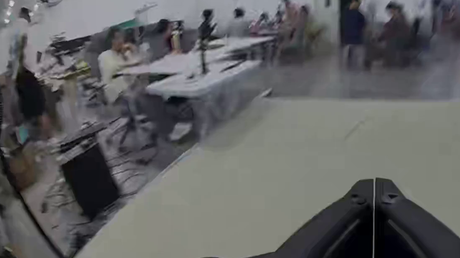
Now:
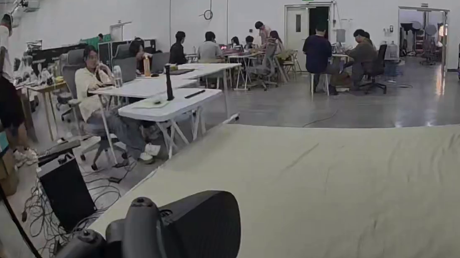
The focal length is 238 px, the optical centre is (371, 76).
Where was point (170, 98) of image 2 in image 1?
[204, 72]
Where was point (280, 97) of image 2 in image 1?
[311, 73]
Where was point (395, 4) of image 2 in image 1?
out of view
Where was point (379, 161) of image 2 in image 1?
[435, 133]
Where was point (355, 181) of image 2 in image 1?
[415, 155]
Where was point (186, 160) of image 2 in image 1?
[225, 136]
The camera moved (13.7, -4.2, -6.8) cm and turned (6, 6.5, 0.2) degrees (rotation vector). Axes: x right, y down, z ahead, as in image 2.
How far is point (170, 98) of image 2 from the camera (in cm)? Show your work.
In image 1: (204, 72)
Lens distortion: too large to triangulate
Depth by eye ≈ 106.8 cm
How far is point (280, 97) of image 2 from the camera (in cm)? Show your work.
In image 1: (311, 73)
Lens distortion: too large to triangulate
Depth by eye ≈ 414.3 cm
